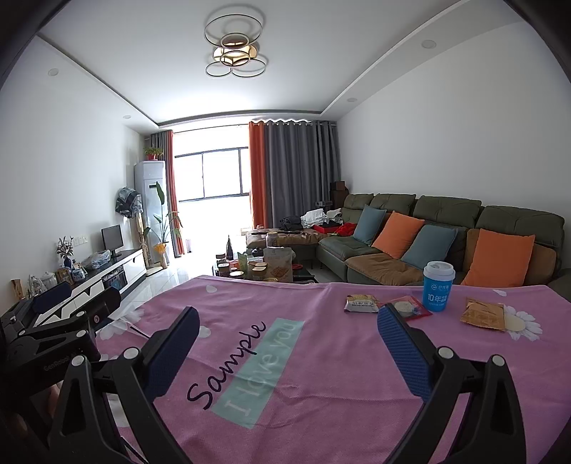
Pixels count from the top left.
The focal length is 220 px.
Q1. I'd like the distance from the camera to the surface at <313, 396>. Measure in metres.
A1. Approximately 0.18 m.

Q2. Tell me how far into the scene the surface at <264, 407> sits, measured from the camera. Measure in metres.
A2. It's about 0.17 m away.

Q3. Which one's further back, the surface at <359, 175> or the surface at <375, 170>?
A3. Looks like the surface at <359, 175>.

Q4. I want to know how far the surface at <376, 332> is from the camera. Measure in metres.
A4. I'd estimate 0.28 m.

Q5. From the camera, how far is the surface at <289, 243> (metres)?
A5. The depth is 2.47 m.

Q6. Tell me how far into the scene the surface at <428, 105> sits, measured from the camera. Measure in metres.
A6. 1.45 m or so.

